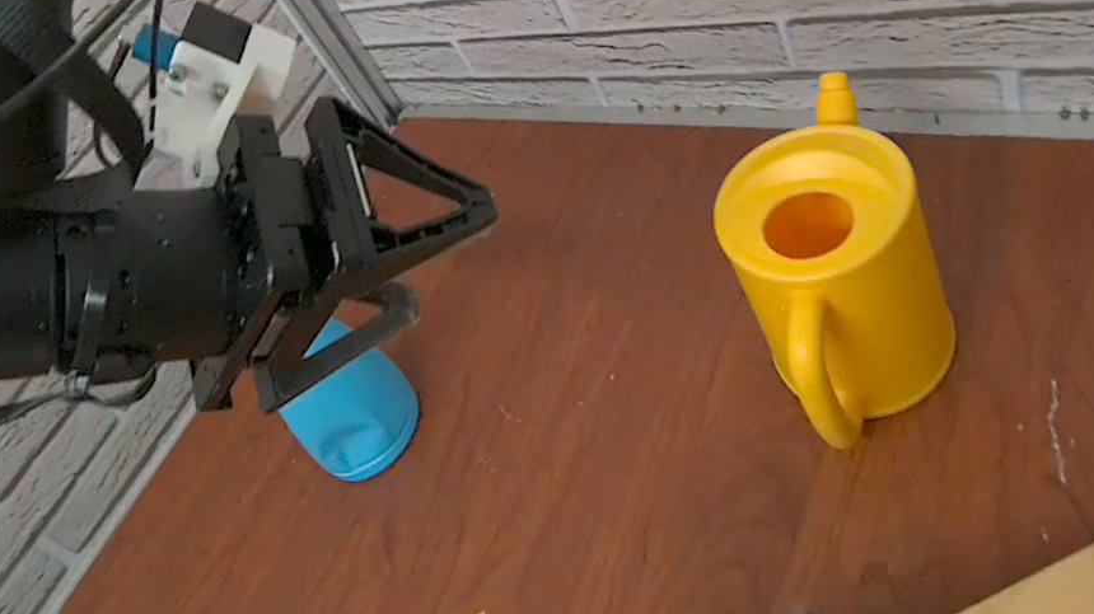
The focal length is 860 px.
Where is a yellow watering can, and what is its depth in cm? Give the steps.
Pixel: (819, 221)
Endpoints: (782, 134), (909, 406)
Apparent size = √((909 − 782)² + (406 − 134)²) = 300 px
True size ≈ 15.0 cm
Distance from the camera = focal length × true size / apparent size = 860 × 15.0 / 300 = 43.0 cm
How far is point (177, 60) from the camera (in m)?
0.341
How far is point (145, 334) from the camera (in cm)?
27.8
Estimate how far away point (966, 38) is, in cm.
55.4
